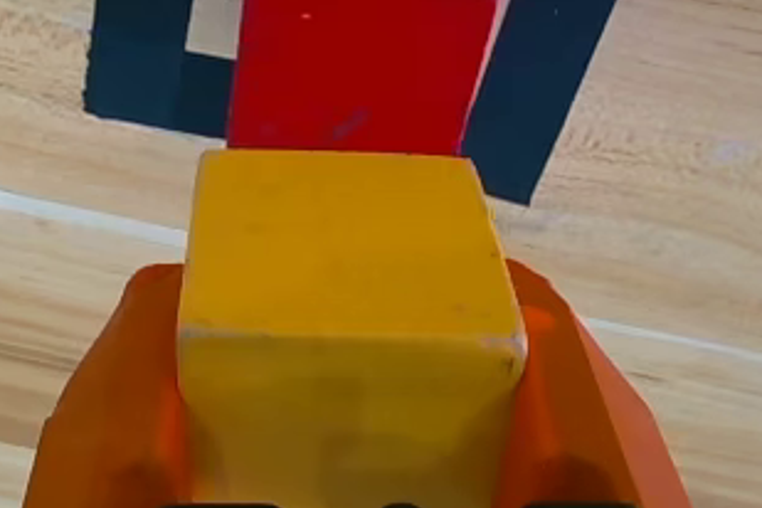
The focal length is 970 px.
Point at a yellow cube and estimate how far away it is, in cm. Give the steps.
Position in the image: (351, 329)
Endpoints: (178, 341), (524, 341)
Apparent span = 524 - 178 = 346 px
True span ≈ 4.0 cm
Depth = focal length * true span / apparent span = 970 * 4.0 / 346 = 11.2 cm
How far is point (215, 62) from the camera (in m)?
0.20
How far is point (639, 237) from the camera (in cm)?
22.1
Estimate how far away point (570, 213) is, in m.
0.22
